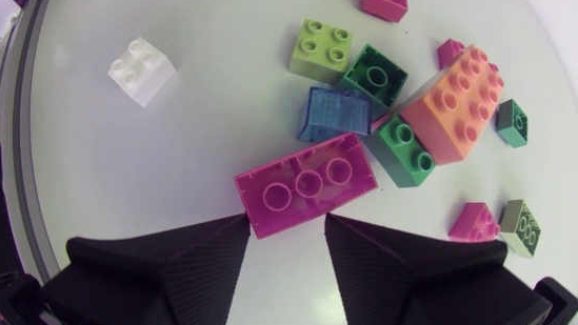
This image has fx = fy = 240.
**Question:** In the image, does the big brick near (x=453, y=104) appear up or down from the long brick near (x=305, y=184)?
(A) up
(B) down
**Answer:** (A)

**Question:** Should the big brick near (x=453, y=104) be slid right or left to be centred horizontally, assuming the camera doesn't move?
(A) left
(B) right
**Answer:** (A)

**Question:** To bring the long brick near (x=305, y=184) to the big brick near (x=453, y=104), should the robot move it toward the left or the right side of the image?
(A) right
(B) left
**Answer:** (A)

